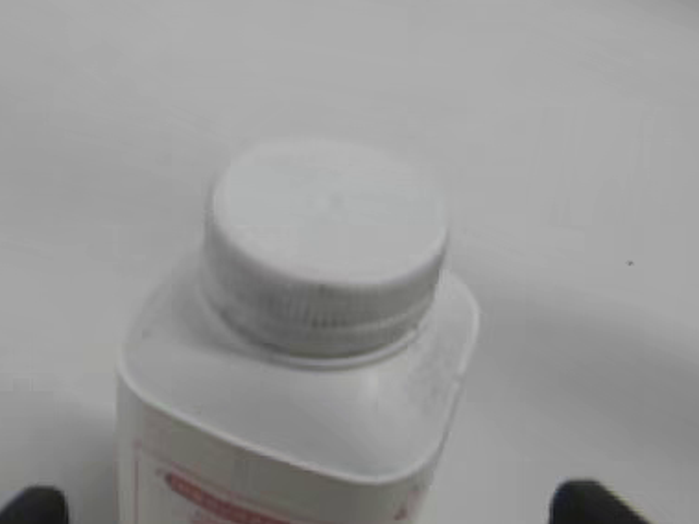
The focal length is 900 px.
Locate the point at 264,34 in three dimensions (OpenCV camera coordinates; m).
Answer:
(-0.035, -0.094, 0.374)

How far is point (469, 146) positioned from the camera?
354mm

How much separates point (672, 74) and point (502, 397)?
22.5 cm

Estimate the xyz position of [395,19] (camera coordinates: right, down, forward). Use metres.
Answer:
(0.020, -0.106, 0.402)

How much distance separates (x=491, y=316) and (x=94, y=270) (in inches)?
5.02

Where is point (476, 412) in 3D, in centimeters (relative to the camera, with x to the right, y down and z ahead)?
(3.8, 4.5, 27.1)

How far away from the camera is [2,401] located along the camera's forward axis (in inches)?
9.38

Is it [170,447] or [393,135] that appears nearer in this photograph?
[170,447]

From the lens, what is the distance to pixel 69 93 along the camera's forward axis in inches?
12.78

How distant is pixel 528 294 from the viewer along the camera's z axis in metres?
0.309

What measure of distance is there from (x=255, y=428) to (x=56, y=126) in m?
0.205

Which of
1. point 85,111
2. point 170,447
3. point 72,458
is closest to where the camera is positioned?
point 170,447

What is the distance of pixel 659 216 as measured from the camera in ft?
1.169

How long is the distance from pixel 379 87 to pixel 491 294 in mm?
108

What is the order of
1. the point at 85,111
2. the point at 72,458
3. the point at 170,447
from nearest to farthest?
the point at 170,447
the point at 72,458
the point at 85,111

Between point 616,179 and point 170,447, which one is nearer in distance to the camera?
point 170,447

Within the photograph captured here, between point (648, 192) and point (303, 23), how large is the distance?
0.512 ft

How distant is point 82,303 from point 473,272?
129 millimetres

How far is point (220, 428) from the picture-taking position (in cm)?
14.2

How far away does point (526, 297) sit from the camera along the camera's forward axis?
1.008 feet

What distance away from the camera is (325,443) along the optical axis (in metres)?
0.143

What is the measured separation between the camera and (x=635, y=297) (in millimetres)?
321

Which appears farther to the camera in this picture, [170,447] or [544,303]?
[544,303]
